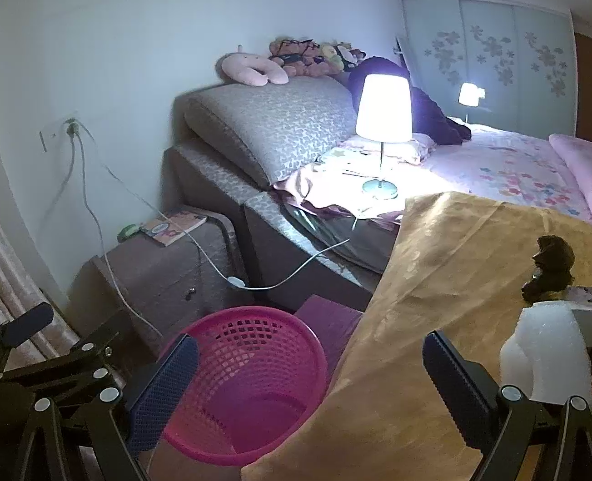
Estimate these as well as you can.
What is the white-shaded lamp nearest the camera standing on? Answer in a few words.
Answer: On the bed
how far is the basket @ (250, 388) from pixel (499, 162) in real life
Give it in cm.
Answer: Taking depth into account, pixel (499, 162) and the basket @ (250, 388) are 130.4 centimetres apart.
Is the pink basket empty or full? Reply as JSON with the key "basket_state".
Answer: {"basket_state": "empty"}
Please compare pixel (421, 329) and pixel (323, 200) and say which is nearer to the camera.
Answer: When pixel (421, 329) and pixel (323, 200) are compared by distance to the camera, the closer is pixel (421, 329).
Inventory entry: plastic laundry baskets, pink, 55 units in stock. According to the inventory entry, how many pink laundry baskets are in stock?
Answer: There are 55 units in stock.
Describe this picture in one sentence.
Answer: A robot gripper is in a bedroom with a pink plastic basket, a table covered in tan material, and a bed with a lit lamp and some plush toys.
